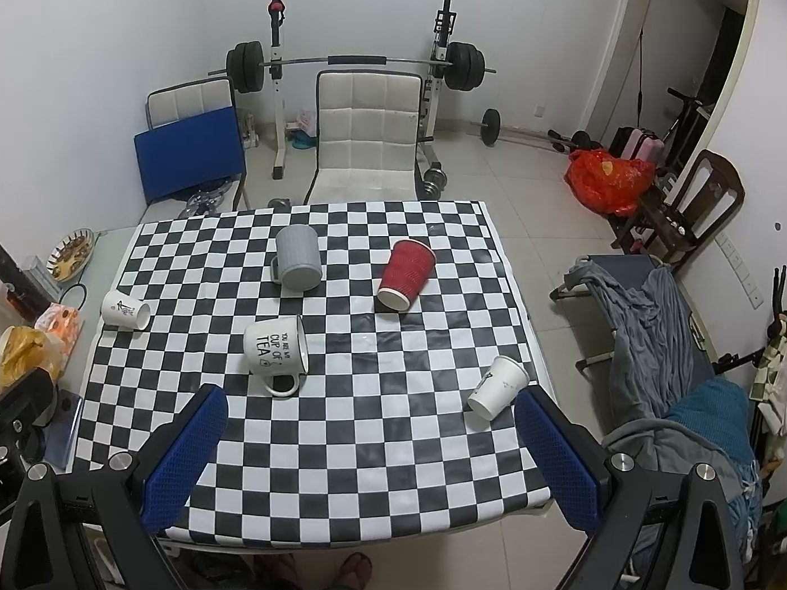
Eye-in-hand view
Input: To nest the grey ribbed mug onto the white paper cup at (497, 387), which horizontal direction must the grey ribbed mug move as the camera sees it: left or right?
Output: Right.
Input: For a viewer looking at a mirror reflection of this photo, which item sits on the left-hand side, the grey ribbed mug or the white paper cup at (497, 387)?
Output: The white paper cup.
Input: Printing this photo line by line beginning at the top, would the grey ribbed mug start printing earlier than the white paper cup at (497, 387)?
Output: Yes.
